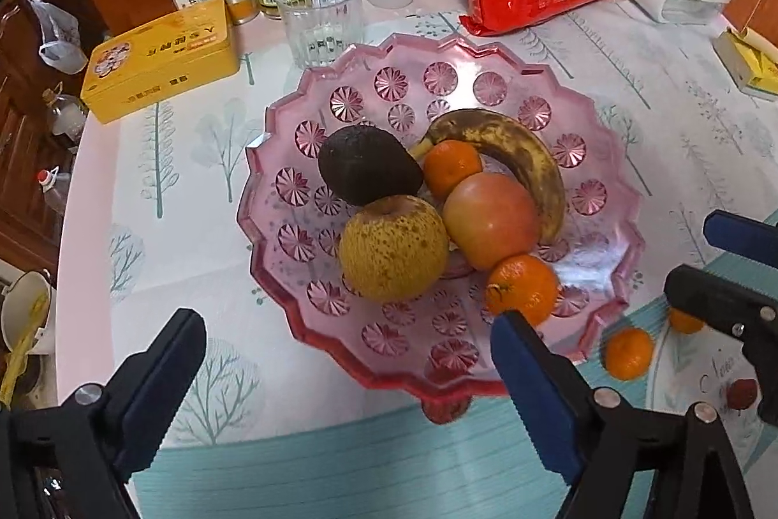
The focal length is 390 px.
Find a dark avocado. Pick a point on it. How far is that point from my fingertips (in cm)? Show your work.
Where the fingertips would meet: at (342, 311), depth ≈ 13.1 cm
Dark avocado: at (368, 166), depth ≈ 25.7 cm
Ahead = object depth - fingertip depth = 25.7 - 13.1 = 12.6 cm
Right of the fingertips ≈ 1.7 cm
Down from the fingertips ≈ -6.3 cm
Total distance = √(ahead² + right² + down²) = √(12.6² + 1.7² + (-6.3)²) = 14.2 cm
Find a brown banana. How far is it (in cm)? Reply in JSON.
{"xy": [512, 153], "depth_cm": 27.4}
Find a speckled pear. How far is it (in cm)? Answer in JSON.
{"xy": [394, 249], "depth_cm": 21.9}
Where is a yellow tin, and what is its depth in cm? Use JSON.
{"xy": [164, 60], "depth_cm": 35.8}
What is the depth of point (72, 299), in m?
0.295
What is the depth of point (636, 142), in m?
0.320
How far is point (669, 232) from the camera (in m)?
0.274
